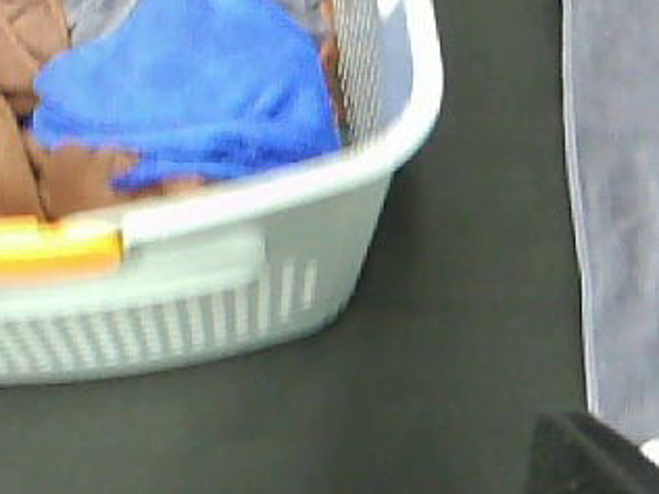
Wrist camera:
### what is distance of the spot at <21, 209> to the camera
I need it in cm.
Somewhere near 47.3 centimetres.

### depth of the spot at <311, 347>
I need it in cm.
It's about 51.9 centimetres away.

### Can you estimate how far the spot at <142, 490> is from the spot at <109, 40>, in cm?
The distance is about 22.9 centimetres.

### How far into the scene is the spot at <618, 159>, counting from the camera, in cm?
It's about 57.5 centimetres away.

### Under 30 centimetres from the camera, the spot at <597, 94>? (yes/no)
no

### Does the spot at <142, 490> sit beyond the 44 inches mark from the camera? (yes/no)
no

